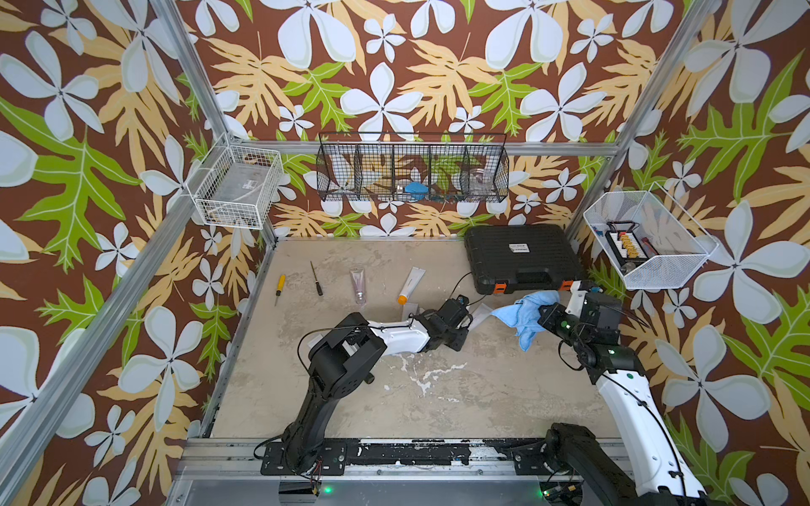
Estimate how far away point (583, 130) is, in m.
0.93
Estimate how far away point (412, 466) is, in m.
0.75
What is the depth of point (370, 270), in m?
1.14
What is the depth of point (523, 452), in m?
0.75
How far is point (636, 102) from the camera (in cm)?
86.5
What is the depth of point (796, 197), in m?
0.52
